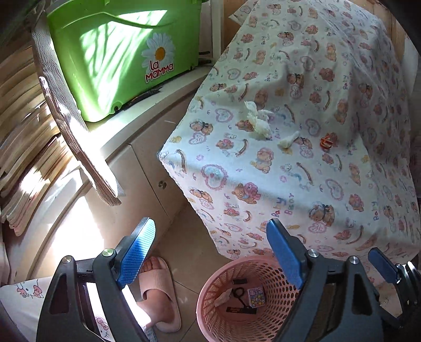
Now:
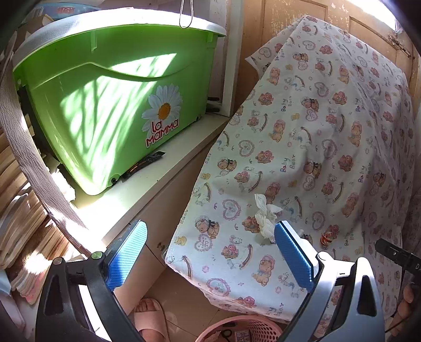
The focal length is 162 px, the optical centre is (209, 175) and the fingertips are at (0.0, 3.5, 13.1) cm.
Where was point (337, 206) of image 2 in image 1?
[329, 113]
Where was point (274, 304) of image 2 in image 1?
[282, 194]
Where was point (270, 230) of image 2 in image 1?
[263, 125]
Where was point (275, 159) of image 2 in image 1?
[260, 75]
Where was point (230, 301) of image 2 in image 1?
[230, 195]
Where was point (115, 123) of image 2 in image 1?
[120, 56]
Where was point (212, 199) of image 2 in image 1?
[205, 107]
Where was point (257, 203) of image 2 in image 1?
[247, 106]
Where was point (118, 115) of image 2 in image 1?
[122, 51]
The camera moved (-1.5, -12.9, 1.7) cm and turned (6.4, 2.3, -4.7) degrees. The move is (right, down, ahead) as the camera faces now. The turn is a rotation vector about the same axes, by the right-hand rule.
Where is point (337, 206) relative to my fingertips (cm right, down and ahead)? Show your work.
Match in image 1: (329, 113)
Lens distortion: too large to triangulate
Depth by eye ≈ 22.7 cm
Right of the camera ≈ 23.8 cm
Down from the camera ≈ 5.8 cm
From the fingertips = (right, down, depth) - fingertips = (23.8, 5.8, 22.7) - (0.0, 3.5, 13.1) = (23.8, 2.3, 9.6) cm
If I closed now, would that point be between the fingertips? no
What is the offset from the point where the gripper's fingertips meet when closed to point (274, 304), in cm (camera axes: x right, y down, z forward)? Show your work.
Match in image 1: (282, 194)
Lens distortion: too large to triangulate
Depth by eye ≈ 15.5 cm
Right of the camera ≈ 8.9 cm
Down from the camera ≈ 17.7 cm
From the fingertips = (right, down, depth) - fingertips = (8.9, 17.7, 15.5) - (0.0, 3.5, 13.1) = (8.9, 14.2, 2.4) cm
If I closed now, would that point be between the fingertips? no
